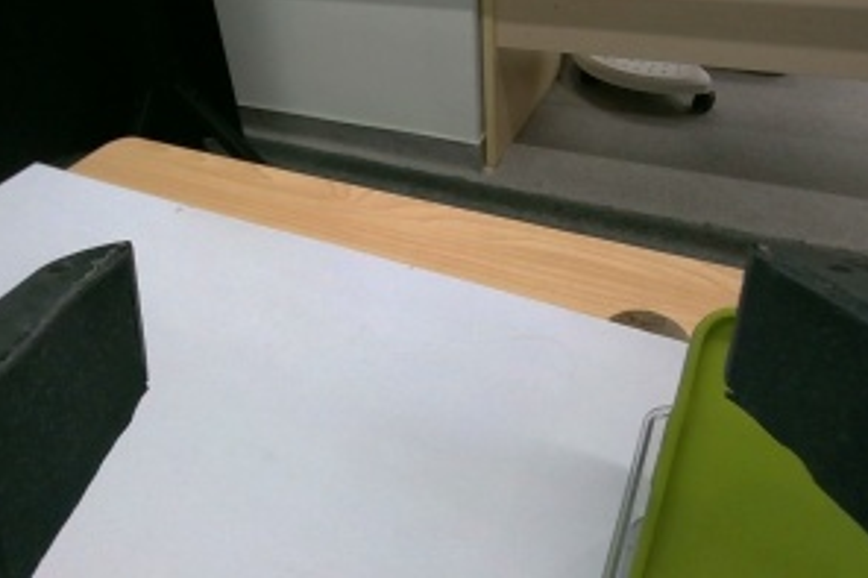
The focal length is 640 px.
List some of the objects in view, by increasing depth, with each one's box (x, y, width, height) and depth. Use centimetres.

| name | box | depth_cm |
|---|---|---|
| wooden desk | [73, 138, 669, 194] | 42.5 |
| office chair base | [572, 53, 144, 61] | 170.2 |

